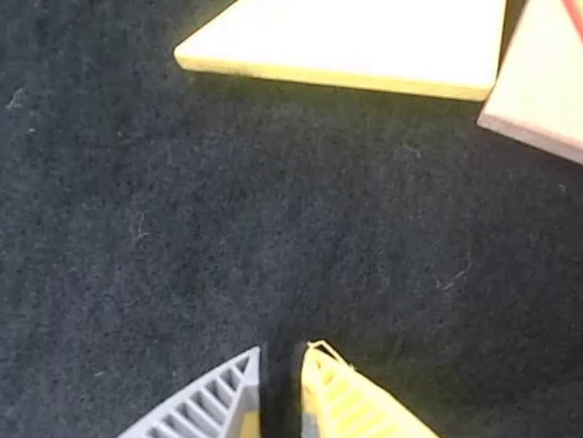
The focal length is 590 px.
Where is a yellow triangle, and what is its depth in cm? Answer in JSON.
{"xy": [362, 29], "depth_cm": 12.4}
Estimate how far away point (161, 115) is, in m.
0.134
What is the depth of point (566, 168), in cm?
12.7
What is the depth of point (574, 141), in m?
0.121
